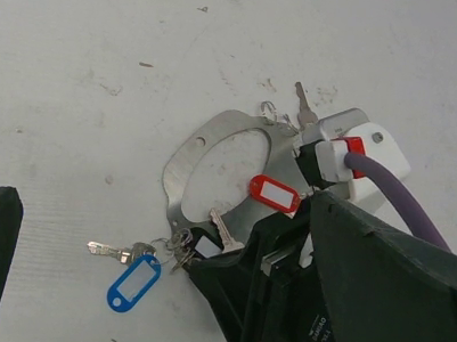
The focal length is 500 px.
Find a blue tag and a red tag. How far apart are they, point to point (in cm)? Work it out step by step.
Blue tag: pixel (128, 290), depth ≈ 36.2 cm
Red tag: pixel (272, 193), depth ≈ 43.5 cm
Difference in the image plane ≈ 13.6 cm
Depth difference = 43.5 - 36.2 = 7.3 cm
Distance = √(difference in the image plane² + depth difference²) = √(13.6² + 7.3²) = 15.4 cm
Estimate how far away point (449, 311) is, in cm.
7.1
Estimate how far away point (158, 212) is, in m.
0.392
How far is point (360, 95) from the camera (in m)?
0.524
